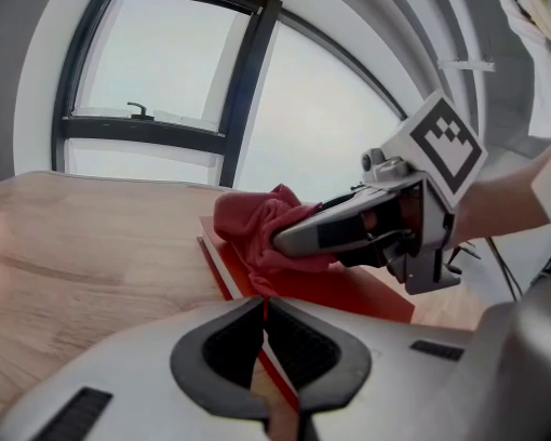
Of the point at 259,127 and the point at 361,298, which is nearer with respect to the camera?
the point at 361,298

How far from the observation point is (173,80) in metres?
0.55

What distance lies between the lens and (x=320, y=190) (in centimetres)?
123.3

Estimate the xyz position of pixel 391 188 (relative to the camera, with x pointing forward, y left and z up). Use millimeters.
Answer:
(102, -82, 22)

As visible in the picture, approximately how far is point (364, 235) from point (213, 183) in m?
0.85

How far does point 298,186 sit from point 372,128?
892 millimetres

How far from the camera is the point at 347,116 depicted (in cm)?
105.3

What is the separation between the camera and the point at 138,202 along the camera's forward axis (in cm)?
26.5

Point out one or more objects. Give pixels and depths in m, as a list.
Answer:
- cloth (251,225): 0.152 m

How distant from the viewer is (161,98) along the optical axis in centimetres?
56.7

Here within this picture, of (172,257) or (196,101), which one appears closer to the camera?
(172,257)

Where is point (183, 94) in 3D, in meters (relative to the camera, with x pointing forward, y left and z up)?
(0.604, 0.446, 0.624)

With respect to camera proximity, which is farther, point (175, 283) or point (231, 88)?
point (231, 88)

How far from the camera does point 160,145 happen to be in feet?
2.09

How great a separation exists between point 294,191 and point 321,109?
0.60 meters

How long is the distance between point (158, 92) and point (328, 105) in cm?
103.7

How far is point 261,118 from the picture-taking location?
829mm

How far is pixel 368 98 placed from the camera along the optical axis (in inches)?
42.04
